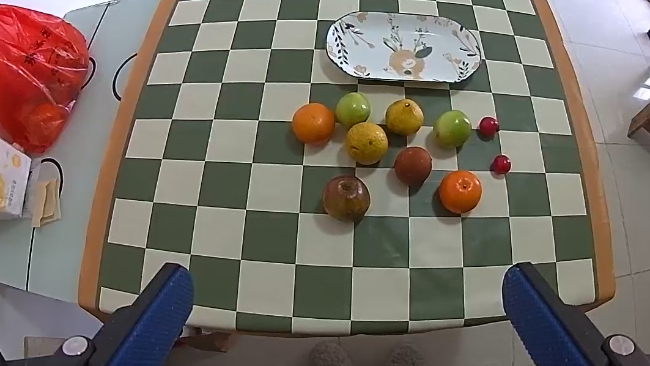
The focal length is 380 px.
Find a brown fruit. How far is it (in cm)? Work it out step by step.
Position in the image: (413, 163)
Opposite edges: (412, 146), (412, 185)
Span in the image = 185 − 146 = 39 px
True span ≈ 5.5 cm
Depth = focal length × true span / span in the image = 380 × 5.5 / 39 = 53.6 cm
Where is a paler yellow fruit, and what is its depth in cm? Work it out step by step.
Position in the image: (366, 141)
Opposite edges: (357, 124), (376, 162)
Span in the image = √((376 − 357)² + (162 − 124)²) = 42 px
True span ≈ 5.9 cm
Depth = focal length × true span / span in the image = 380 × 5.9 / 42 = 53.4 cm
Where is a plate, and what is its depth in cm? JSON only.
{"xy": [369, 44], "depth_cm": 64.9}
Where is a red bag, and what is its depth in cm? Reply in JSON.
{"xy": [30, 59], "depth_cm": 46.5}
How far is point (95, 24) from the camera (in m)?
0.698
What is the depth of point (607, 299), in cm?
47.4
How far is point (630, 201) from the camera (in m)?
1.297
